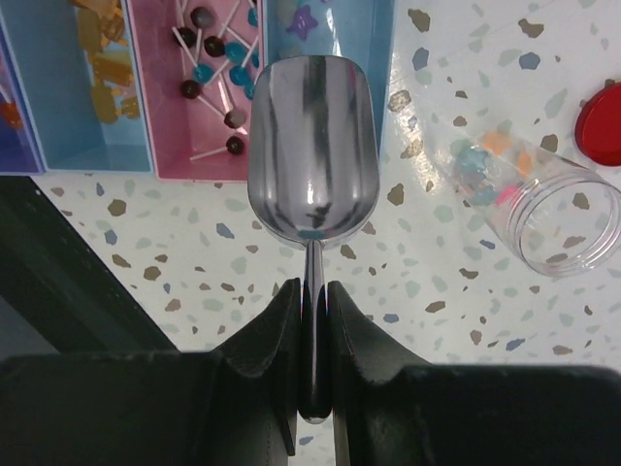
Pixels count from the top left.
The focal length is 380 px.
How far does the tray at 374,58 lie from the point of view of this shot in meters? around 0.267 metres
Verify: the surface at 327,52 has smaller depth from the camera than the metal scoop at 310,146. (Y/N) N
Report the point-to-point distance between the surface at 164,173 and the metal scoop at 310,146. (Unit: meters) around 0.149 metres
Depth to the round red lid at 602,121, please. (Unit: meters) around 0.297 metres
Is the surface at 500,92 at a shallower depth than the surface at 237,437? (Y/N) N
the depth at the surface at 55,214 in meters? around 0.341 metres
